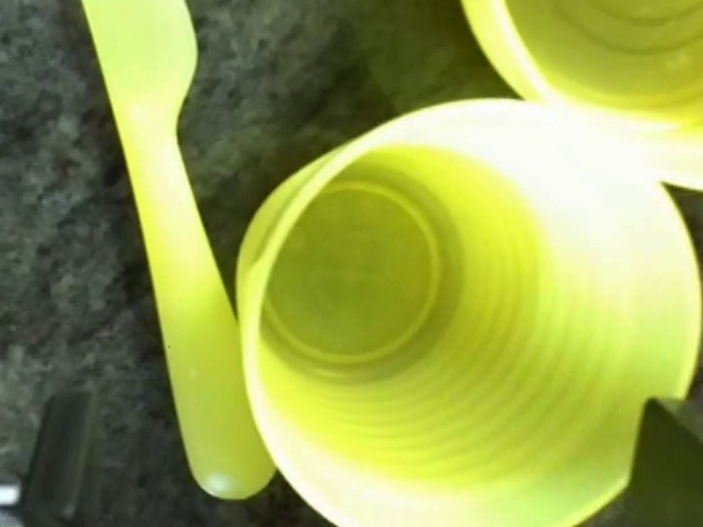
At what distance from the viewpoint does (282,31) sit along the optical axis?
0.783 feet

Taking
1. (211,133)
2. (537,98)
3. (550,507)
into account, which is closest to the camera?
(550,507)

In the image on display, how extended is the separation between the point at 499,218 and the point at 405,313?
3.9 cm

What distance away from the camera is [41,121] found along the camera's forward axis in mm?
226

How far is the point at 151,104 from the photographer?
9.09 inches

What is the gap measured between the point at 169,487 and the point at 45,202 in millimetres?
78

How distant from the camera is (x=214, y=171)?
0.239 m

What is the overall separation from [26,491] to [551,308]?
4.92 inches

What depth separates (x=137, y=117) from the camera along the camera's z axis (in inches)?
9.07

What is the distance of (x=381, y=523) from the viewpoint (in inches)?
6.92

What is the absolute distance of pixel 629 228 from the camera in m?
0.189

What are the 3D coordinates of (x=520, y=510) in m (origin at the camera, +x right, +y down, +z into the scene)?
(0.030, 0.045, 0.186)

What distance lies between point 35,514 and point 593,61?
187 millimetres

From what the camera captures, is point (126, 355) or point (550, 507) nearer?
point (550, 507)

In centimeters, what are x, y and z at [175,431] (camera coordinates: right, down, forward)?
(-4.4, 4.2, 24.5)

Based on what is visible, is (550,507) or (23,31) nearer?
(550,507)

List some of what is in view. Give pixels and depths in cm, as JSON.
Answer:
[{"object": "knife", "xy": [152, 138], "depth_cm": 23.2}, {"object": "yellow cup", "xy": [454, 342], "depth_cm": 24.1}]

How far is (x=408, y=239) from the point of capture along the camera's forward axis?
0.249 m
